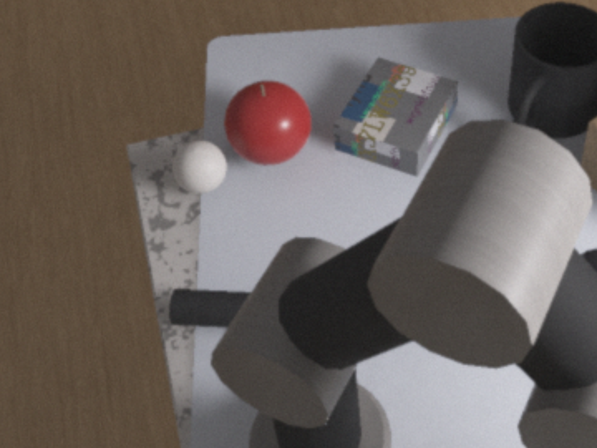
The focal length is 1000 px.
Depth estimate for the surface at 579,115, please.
about 76.3 cm
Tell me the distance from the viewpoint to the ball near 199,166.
about 75.0 cm
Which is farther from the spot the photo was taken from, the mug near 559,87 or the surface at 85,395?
the surface at 85,395
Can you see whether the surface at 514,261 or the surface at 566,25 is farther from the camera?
the surface at 566,25
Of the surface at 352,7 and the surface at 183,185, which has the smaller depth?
the surface at 183,185
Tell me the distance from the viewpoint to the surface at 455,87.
about 78.7 cm
